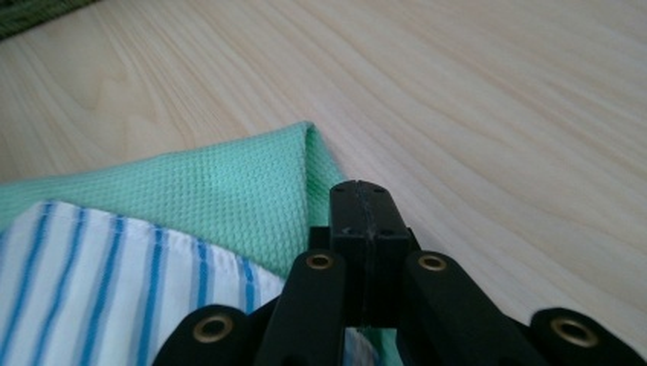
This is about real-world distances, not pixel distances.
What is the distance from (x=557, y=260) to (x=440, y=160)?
5.8 centimetres

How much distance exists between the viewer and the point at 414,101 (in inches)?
6.47

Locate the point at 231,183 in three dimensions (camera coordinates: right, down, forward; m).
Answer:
(-0.034, 0.000, 0.122)

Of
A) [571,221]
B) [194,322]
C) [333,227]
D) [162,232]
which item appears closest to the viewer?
[194,322]

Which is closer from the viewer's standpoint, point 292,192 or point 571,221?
point 292,192

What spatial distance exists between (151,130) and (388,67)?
0.413 feet

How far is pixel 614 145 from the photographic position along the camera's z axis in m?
0.146

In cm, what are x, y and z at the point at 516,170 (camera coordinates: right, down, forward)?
(8.4, -0.5, 14.3)

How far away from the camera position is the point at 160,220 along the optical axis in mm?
108

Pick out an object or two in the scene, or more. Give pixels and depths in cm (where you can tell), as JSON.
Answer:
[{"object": "striped cloth", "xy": [92, 267]}, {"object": "green cloth", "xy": [228, 189], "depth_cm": 11.7}]

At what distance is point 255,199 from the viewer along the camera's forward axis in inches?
4.38

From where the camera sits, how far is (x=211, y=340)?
5.3cm

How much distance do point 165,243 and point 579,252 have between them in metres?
0.148

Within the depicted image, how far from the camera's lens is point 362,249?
0.240 feet

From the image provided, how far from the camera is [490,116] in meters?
0.157

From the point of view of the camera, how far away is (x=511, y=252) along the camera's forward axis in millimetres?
127

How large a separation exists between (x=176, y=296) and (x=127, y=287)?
29 millimetres

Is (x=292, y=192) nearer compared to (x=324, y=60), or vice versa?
(x=292, y=192)
